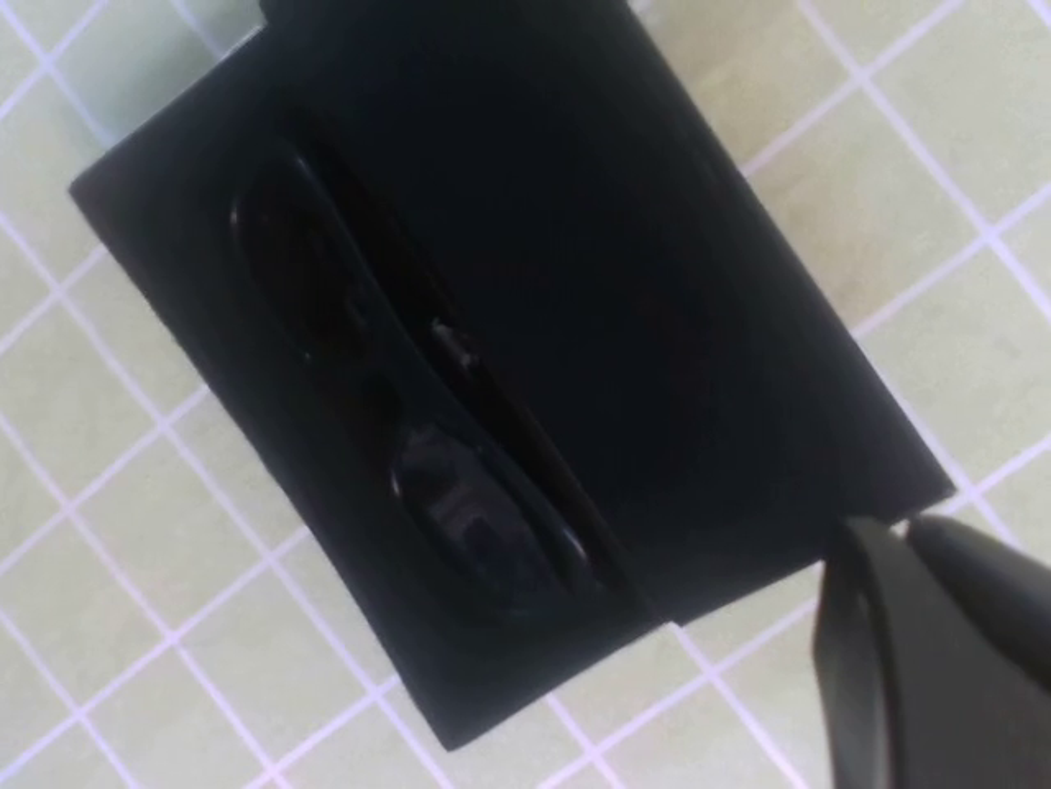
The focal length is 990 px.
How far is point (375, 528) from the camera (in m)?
0.245
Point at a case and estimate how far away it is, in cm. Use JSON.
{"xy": [656, 329], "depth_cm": 21.1}
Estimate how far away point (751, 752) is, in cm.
26.8
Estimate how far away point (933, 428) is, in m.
0.250
